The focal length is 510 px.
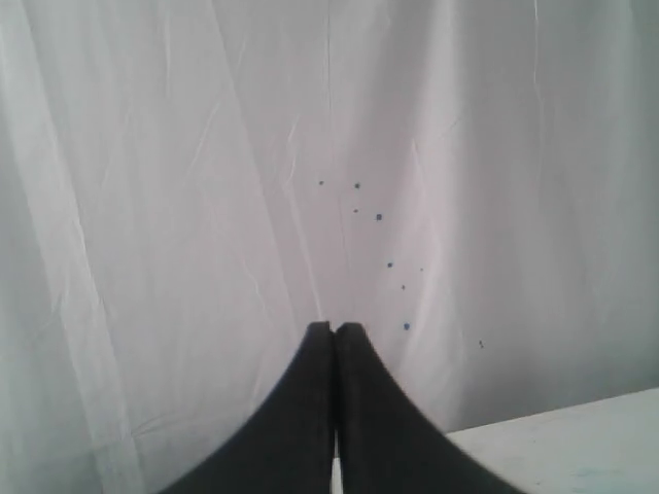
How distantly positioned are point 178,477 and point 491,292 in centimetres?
54.8

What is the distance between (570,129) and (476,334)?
13.76 inches

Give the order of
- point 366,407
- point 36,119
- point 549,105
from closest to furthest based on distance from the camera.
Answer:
1. point 366,407
2. point 36,119
3. point 549,105

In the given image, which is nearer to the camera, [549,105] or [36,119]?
[36,119]

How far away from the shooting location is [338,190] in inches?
29.45

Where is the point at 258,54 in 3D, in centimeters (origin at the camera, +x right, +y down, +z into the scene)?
(-9.6, -23.9, 71.6)

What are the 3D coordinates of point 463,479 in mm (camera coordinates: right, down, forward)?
(16, 30, 61)

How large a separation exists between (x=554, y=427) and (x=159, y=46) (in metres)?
0.755

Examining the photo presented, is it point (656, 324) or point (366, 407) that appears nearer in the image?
point (366, 407)

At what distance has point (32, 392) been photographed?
72.4cm

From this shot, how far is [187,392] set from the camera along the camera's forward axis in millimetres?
751

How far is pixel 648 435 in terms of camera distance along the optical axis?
641 mm

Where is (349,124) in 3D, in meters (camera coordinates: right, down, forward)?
(0.032, -0.146, 0.741)

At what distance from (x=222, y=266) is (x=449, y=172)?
36.5cm

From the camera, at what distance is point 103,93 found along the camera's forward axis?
0.697 metres

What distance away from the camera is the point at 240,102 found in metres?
0.719

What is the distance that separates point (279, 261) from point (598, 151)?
52.2 cm

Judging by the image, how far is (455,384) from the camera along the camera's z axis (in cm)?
79.4

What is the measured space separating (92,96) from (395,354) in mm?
574

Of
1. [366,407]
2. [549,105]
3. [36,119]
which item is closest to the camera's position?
[366,407]

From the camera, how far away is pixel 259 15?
2.334 ft

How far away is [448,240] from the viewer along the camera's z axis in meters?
0.776

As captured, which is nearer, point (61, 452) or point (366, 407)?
point (366, 407)
